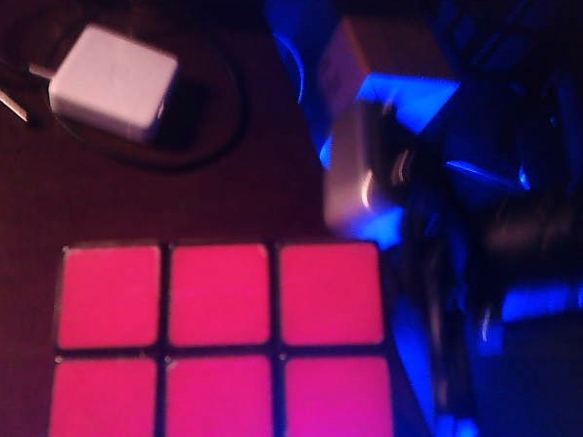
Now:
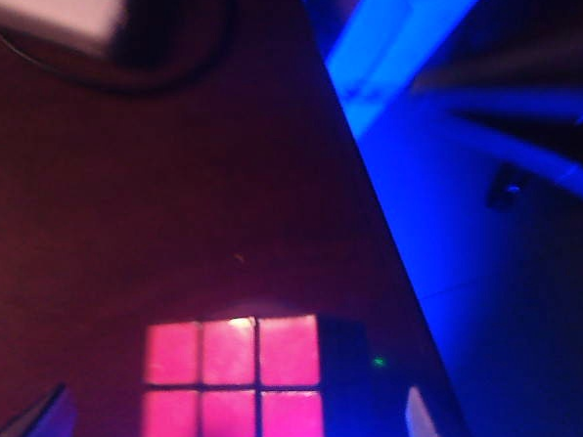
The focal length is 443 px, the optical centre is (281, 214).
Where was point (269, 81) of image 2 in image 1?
[270, 163]
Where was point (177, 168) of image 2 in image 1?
[194, 229]
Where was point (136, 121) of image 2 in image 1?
[162, 191]
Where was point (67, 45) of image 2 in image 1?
[112, 130]
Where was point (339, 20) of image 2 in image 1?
[327, 118]
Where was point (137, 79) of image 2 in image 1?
[165, 158]
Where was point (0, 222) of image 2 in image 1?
[47, 268]
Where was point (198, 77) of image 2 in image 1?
[213, 158]
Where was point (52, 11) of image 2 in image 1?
[105, 104]
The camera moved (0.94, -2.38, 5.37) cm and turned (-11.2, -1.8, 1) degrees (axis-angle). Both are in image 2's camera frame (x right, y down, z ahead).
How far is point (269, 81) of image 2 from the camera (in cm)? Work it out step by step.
In image 1: (270, 163)
Lens distortion: small
With the camera's turn undone = (270, 163) rotated by (11.2, 1.8, -1) degrees = (282, 72)
Disparity in x = 282 − 269 = 13 px
Pixels from centre = 282 − 281 = 1 px
Depth = (focal length × move right − pixels from centre × move ahead) ÷ disparity = (443 × 0.94 − 1 × 5.37) ÷ 13 = (416.42 − 5.37) ÷ 13 = 411.05 ÷ 13 = 31.6 cm
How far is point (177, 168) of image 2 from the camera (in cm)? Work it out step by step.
In image 1: (194, 229)
Lens distortion: small
With the camera's turn undone = (194, 229) rotated by (11.2, 1.8, -1) degrees = (207, 143)
Disparity in x = 207 − 177 = 30 px
Pixels from centre = 207 − 281 = -74 px
Depth = (focal length × move right − pixels from centre × move ahead) ÷ disparity = (443 × 0.94 − (-74) × 5.37) ÷ 30 = (416.42 − (-397.38)) ÷ 30 = 813.8 ÷ 30 = 27.1 cm
